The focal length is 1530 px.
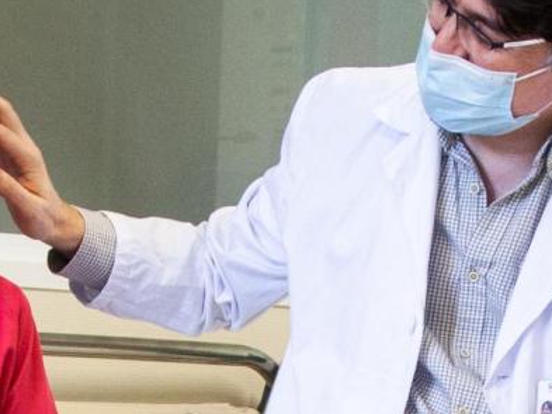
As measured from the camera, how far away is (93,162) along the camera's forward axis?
3.03 metres

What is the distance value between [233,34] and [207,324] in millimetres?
1338

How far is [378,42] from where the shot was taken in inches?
138

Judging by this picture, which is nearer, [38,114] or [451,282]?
[451,282]

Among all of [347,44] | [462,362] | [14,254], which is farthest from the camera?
[347,44]

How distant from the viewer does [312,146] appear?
1.90m

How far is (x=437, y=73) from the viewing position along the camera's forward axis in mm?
1757

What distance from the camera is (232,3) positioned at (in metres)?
3.22

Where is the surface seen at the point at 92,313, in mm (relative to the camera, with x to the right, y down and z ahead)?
(-348, 202, 2885)

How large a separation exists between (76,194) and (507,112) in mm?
1442

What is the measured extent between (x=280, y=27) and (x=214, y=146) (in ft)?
1.01

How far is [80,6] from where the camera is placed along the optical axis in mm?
2990

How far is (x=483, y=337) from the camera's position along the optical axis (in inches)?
68.3

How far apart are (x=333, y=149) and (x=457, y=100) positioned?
0.65 ft

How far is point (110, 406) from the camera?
9.73 ft

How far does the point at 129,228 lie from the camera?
1.92 m

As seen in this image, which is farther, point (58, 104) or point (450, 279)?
point (58, 104)

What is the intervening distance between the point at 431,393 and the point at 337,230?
235mm

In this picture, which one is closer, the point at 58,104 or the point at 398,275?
the point at 398,275

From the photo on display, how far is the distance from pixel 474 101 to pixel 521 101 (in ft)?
0.19

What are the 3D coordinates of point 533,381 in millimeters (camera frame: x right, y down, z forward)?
(286, 193, 1686)

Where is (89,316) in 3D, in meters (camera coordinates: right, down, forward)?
(-0.35, 0.21, 2.87)

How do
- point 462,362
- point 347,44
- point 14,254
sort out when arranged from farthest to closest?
point 347,44 > point 14,254 > point 462,362
